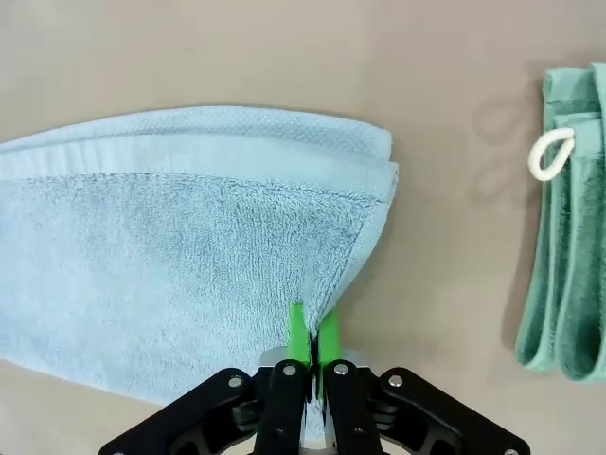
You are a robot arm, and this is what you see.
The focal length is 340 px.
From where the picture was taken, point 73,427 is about 0.249 metres away.
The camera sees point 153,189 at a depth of 0.149 metres.
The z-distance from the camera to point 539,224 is 0.157 metres.
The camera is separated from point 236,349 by 0.163 metres.
